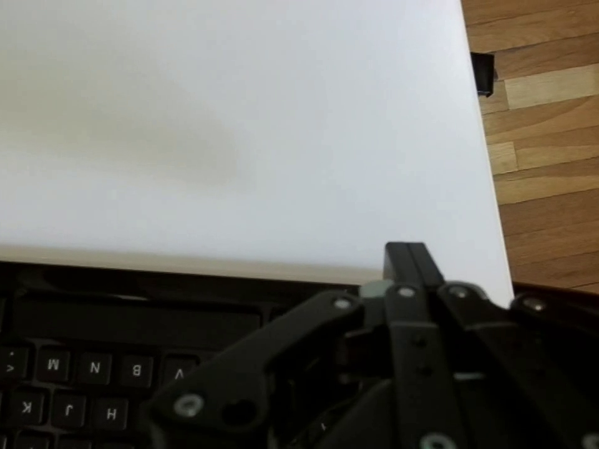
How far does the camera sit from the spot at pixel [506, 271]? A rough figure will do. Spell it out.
twenty-two centimetres
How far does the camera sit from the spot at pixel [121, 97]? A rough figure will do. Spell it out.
twenty-three centimetres
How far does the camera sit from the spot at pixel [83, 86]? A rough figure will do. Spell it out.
twenty-three centimetres
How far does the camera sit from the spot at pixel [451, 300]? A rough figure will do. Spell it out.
twelve centimetres
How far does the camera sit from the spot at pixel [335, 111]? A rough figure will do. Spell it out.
twenty-two centimetres
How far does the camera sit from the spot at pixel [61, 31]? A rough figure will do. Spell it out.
twenty-three centimetres
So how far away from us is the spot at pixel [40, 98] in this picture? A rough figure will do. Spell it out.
twenty-three centimetres
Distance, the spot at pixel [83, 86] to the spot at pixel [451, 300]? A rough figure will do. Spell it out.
twenty centimetres
